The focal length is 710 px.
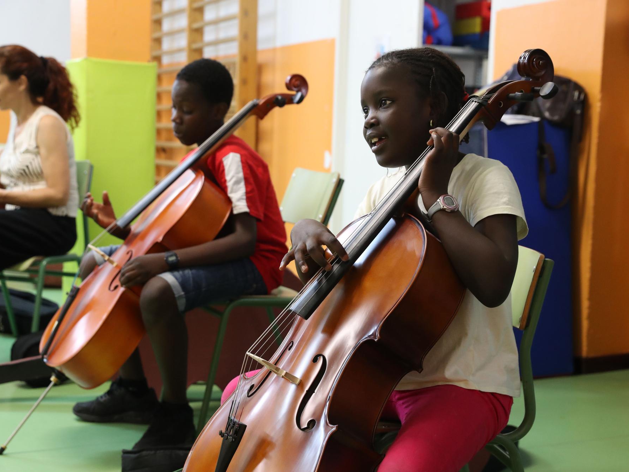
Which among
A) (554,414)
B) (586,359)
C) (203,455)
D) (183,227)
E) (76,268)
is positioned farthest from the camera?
(76,268)

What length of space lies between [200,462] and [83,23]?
339 cm

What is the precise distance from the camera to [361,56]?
11.7 feet

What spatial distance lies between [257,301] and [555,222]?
4.33 ft

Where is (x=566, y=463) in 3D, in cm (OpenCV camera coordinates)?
(68, 61, 190)

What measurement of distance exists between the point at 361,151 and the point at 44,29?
3.48 meters

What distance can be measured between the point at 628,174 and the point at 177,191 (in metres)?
1.78

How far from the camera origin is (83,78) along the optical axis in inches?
141

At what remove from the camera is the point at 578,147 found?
2679mm

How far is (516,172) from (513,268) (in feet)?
5.61

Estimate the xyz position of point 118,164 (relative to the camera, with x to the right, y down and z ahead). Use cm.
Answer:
(-101, -37, 365)

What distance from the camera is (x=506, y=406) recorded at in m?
1.08

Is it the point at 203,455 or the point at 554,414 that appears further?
the point at 554,414

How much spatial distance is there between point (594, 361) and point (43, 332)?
6.83ft

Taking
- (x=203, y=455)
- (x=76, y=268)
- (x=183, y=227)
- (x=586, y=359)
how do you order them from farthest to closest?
(x=76, y=268), (x=586, y=359), (x=183, y=227), (x=203, y=455)

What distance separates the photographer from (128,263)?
5.93 ft

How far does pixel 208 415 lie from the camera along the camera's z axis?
7.22 feet

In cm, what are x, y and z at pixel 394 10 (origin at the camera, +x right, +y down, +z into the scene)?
(38, -107, 334)

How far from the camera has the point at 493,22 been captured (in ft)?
9.65

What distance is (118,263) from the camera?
1.90 metres

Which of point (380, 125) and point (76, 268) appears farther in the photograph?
point (76, 268)

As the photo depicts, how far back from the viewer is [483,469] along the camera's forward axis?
68.7 inches

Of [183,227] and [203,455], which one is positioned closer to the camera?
[203,455]
